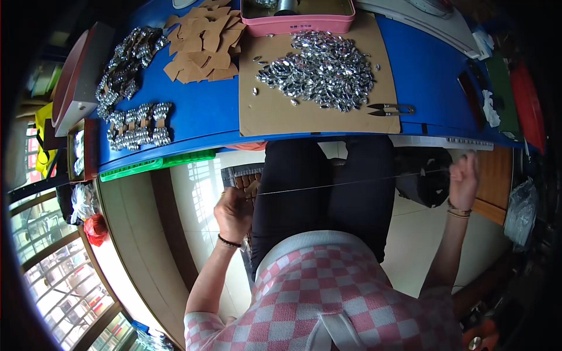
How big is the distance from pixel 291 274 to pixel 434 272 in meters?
0.299

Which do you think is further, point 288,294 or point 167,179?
point 167,179

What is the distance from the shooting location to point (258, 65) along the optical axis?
0.868 feet

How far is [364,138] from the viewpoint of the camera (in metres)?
0.433

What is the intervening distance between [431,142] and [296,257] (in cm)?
55.2

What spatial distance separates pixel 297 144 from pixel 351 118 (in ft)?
0.559

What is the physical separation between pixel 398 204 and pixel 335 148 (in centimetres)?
48.6

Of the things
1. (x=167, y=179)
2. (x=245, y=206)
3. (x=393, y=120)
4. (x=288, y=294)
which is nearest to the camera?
(x=288, y=294)

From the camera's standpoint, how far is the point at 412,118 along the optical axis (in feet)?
0.871

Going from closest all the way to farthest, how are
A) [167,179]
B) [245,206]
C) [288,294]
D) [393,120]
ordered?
1. [288,294]
2. [393,120]
3. [245,206]
4. [167,179]

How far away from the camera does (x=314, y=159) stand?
45.4 centimetres

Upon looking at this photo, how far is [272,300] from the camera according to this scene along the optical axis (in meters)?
0.194

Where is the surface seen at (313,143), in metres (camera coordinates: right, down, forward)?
(0.077, -0.104, 0.461)

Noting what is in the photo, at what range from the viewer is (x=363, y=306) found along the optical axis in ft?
0.536

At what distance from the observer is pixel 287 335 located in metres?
0.147

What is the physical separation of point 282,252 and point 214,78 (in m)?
0.368

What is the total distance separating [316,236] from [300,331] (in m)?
0.210

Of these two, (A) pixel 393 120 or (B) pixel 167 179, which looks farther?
(B) pixel 167 179

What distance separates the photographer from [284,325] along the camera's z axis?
0.155 m

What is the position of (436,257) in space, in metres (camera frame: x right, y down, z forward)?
(0.322, 0.156, 0.250)

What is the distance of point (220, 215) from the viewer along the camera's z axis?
32.1cm

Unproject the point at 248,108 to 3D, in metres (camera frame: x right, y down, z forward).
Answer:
(-0.060, -0.127, 0.282)
